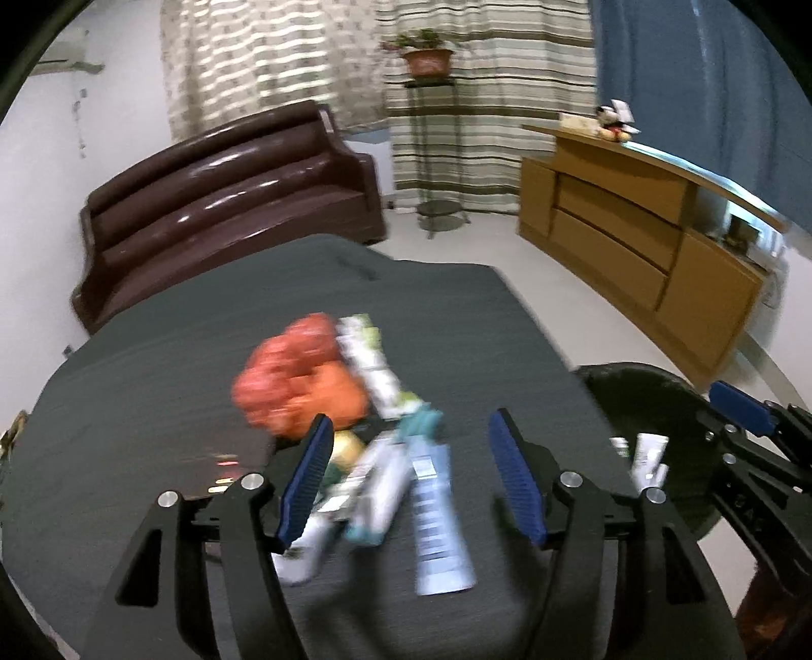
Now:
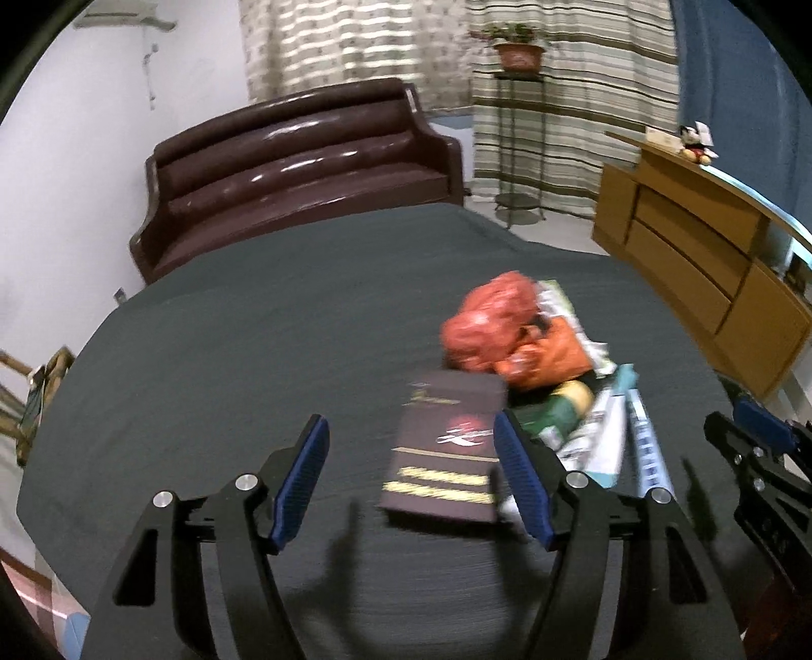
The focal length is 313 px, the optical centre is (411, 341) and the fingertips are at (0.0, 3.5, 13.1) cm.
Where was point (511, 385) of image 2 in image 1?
[279, 439]
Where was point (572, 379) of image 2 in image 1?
[339, 430]
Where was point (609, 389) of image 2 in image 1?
[388, 436]
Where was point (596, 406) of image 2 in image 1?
[365, 457]
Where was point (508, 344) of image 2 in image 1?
[280, 397]
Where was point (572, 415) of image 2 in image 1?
[333, 469]
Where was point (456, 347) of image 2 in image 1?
[240, 403]
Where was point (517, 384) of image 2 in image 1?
[287, 437]
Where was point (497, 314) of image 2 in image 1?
[270, 368]
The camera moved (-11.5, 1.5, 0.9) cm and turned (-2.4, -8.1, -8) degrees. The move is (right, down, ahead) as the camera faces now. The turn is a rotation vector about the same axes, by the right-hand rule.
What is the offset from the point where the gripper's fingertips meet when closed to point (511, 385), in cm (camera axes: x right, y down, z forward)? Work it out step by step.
Match in image 1: (279, 439)
Lens distortion: too large to triangulate
Depth ≈ 17.2 cm
Right of the camera ≈ 5.7 cm
Down from the camera ≈ 2.5 cm
Offset = (right, down, depth) − fingertips = (5.7, 2.5, 17.2) − (0.0, 3.5, 13.1) = (5.7, -1.0, 4.1) cm
Between the fingers? no
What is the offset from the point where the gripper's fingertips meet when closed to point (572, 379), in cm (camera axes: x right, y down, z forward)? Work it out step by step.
Match in image 1: (339, 430)
Lens distortion: too large to triangulate
Depth ≈ 16.6 cm
Right of the camera ≈ 9.5 cm
Down from the camera ≈ 2.2 cm
Offset = (right, down, depth) − fingertips = (9.5, 2.2, 16.6) − (0.0, 3.5, 13.1) = (9.5, -1.3, 3.5) cm
Between the fingers? no
